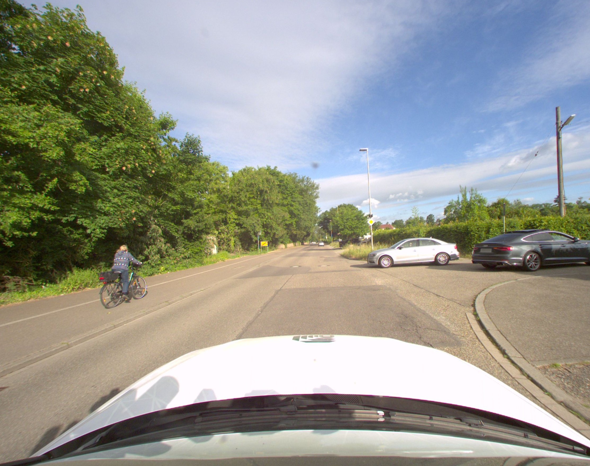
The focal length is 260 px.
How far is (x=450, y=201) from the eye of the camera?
978 inches

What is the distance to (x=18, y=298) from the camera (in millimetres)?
8175

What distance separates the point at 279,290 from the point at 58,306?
598cm

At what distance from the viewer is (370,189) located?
19.1 meters

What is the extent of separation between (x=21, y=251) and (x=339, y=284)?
481 inches

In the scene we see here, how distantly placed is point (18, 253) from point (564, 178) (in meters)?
25.8

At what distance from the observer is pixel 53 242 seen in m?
10.3

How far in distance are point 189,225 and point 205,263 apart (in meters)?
3.57

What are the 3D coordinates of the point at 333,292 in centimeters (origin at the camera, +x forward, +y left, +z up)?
(687, -106, -159)

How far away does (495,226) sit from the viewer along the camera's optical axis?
1396 cm

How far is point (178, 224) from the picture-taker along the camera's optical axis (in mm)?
19351

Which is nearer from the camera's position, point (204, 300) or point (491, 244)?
point (204, 300)

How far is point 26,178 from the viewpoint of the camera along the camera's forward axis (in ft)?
25.5

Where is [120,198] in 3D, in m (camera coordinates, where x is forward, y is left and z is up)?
(11.20, 7.27, 1.43)

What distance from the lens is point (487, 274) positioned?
8.01 m

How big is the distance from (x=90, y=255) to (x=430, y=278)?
1502 centimetres

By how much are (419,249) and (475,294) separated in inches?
262

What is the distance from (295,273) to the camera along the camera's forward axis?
12.4 m

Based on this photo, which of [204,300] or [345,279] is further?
[345,279]

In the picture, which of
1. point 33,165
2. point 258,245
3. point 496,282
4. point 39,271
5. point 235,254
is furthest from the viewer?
point 258,245

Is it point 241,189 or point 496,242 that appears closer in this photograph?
point 496,242

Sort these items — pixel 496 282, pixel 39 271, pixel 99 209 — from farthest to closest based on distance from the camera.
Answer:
pixel 39 271
pixel 99 209
pixel 496 282

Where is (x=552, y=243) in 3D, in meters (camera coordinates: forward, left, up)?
(8.34, -8.88, -0.34)
